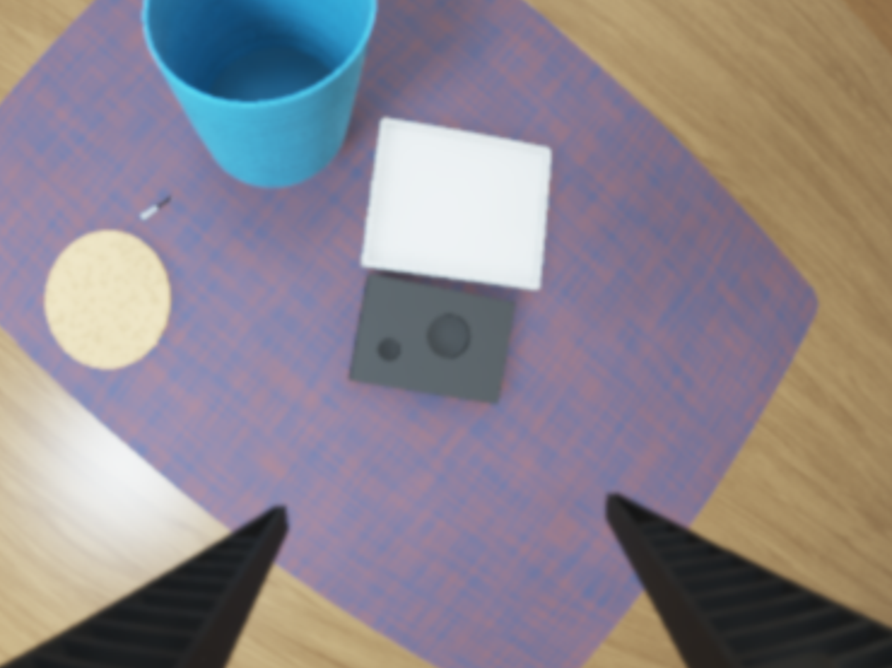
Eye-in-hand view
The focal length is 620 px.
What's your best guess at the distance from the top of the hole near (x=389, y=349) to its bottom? roughly 0.8 centimeters
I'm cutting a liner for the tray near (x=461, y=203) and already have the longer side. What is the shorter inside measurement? roughly 9.3 centimeters
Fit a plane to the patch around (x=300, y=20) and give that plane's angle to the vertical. roughly 1°
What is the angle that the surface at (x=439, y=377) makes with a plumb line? roughly 90°
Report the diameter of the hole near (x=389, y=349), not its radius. roughly 1.4 centimeters
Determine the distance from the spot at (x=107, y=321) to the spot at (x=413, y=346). roughly 19.7 centimeters
